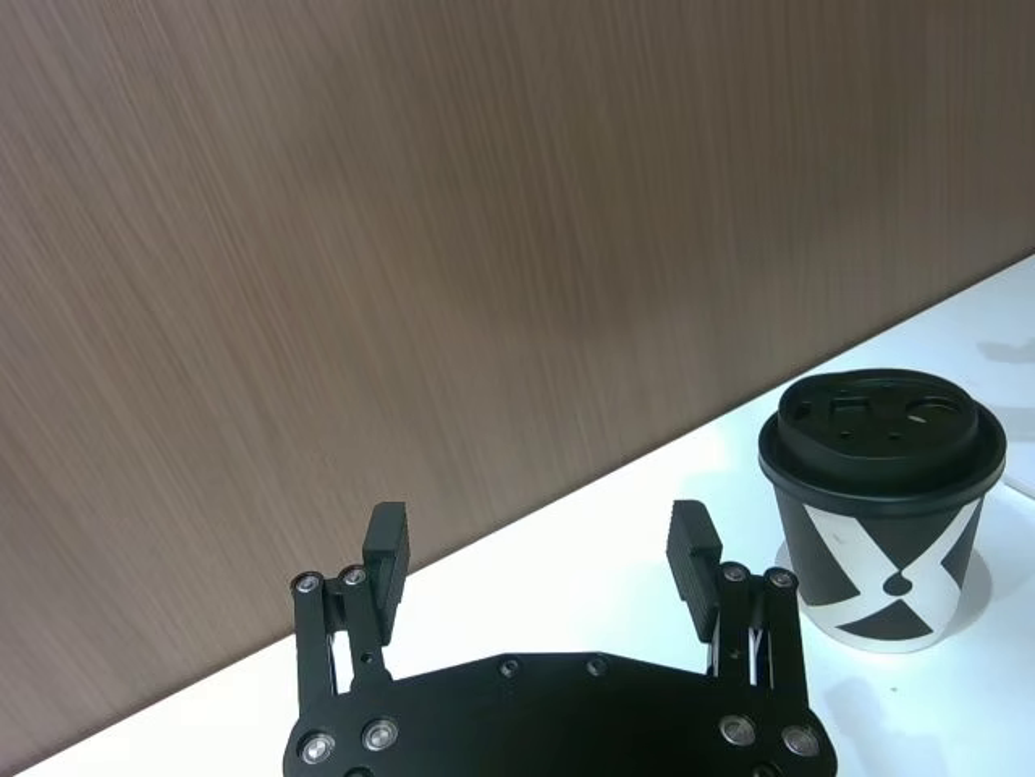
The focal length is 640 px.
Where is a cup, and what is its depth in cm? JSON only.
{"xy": [882, 462], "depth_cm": 23.0}
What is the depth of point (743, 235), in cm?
45.2
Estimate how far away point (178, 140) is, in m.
0.294
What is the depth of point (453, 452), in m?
0.407
